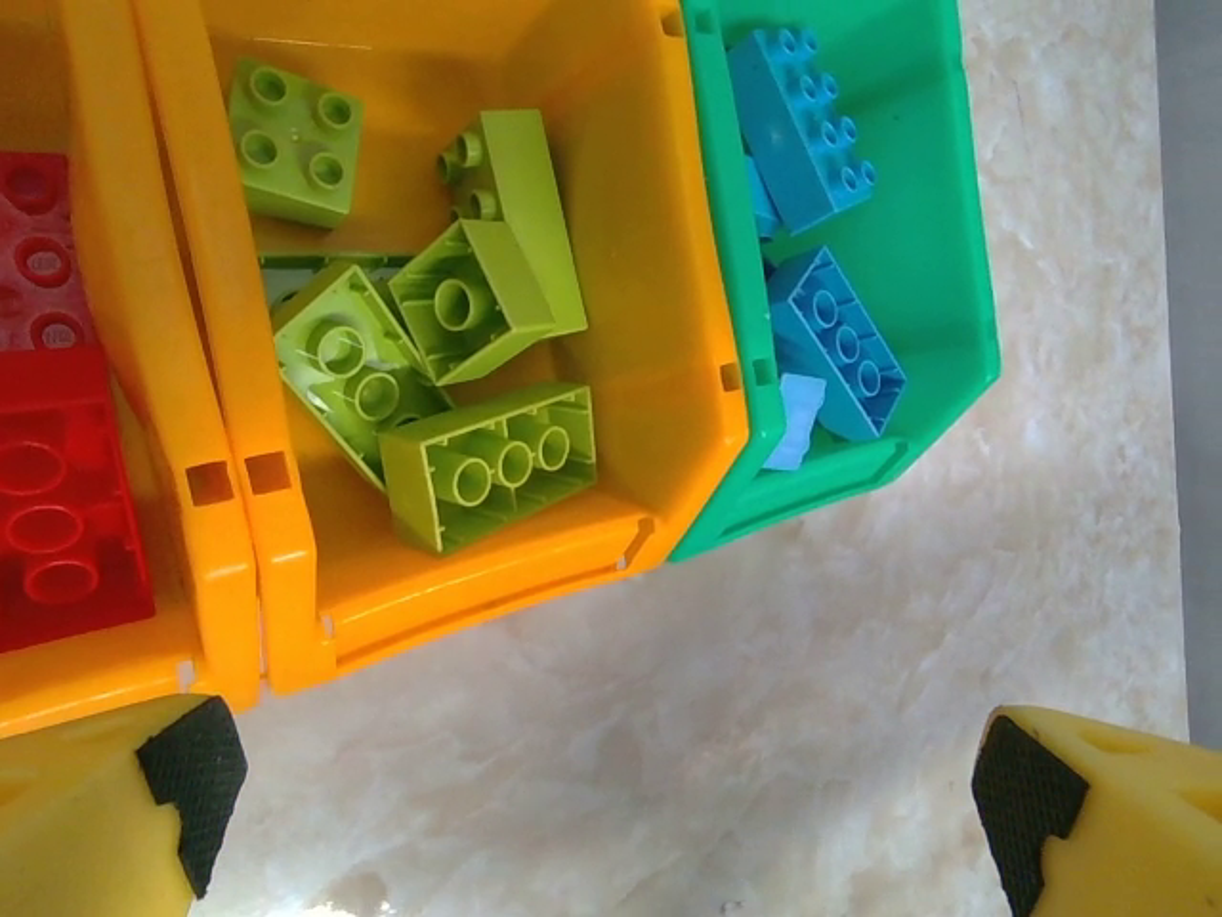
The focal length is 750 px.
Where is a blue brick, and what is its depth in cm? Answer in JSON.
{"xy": [804, 392], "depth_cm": 24.1}
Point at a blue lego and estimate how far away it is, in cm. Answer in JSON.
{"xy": [825, 333], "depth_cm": 26.1}
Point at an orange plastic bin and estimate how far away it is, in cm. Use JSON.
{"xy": [600, 65], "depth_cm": 20.6}
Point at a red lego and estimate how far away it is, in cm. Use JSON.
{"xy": [44, 310], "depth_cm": 16.1}
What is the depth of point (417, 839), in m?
0.230
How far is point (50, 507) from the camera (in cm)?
14.6
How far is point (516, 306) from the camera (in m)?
0.188
